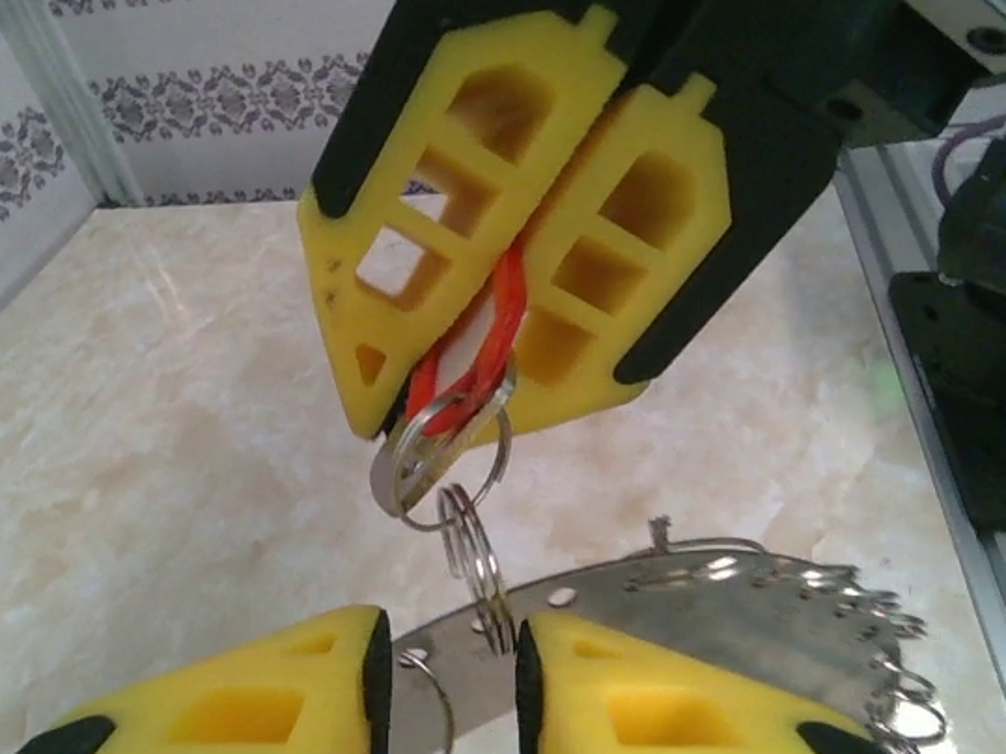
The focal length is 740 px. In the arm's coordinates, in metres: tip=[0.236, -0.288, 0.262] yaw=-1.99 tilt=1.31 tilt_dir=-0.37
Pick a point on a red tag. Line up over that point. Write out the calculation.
Red tag: at (465, 357)
Going straight down, the gripper lands: below the picture
Error right in the picture ≈ 0.006 m
Error up in the picture ≈ 0.024 m
Picture right, in the arm's axes = (cos(yaw), sin(yaw)) = (cos(-1.99), sin(-1.99)) = (-0.407, -0.913)
Picture up, in the arm's axes = (-sin(yaw), cos(yaw)) = (0.913, -0.407)
Move = error right × picture right + error up × picture up = 0.006 × (-0.407, -0.913) + 0.024 × (0.913, -0.407) = (0.019, -0.015) m
Goal = tip + move = (0.236, -0.288) + (0.019, -0.015) = (0.255, -0.303) m
Distance to move = √(0.019² + (-0.015)²) = 0.024 m
Already lined up (within 0.02 m)? 0.024 ≥ 0.02, so no
